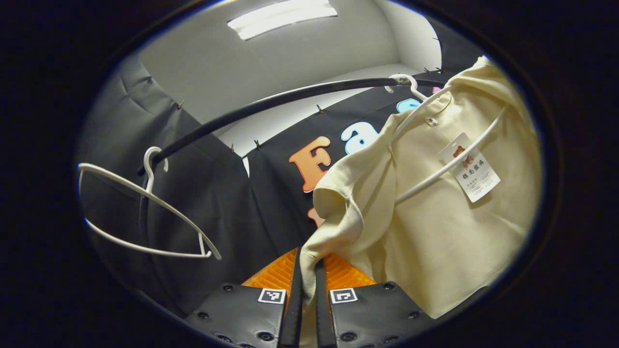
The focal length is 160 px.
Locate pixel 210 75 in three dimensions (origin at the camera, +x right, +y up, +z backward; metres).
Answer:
(-1.026, 1.183, -1.007)

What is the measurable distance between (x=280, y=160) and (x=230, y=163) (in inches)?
13.47

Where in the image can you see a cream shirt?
(435,227)

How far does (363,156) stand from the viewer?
128 mm

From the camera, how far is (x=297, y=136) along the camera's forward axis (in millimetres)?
1035

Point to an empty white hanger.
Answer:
[145,212]

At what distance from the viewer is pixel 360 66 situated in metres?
1.520

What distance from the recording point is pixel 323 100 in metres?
1.375

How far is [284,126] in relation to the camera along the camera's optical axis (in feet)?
4.769

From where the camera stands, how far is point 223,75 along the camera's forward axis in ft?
3.569

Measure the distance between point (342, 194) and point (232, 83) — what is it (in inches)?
72.56

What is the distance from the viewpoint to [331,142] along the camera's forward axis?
2.839ft

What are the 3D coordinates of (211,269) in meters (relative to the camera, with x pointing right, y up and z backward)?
(-0.351, -0.379, -0.369)

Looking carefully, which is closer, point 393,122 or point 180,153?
point 393,122

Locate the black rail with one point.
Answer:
(271, 104)

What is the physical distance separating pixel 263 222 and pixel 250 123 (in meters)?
1.485

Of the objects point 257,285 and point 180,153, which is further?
point 180,153

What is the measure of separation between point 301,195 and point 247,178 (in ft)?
1.457

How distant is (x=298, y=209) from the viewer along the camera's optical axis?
31.57 inches

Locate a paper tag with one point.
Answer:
(471, 169)

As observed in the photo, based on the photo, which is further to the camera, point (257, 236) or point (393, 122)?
point (257, 236)
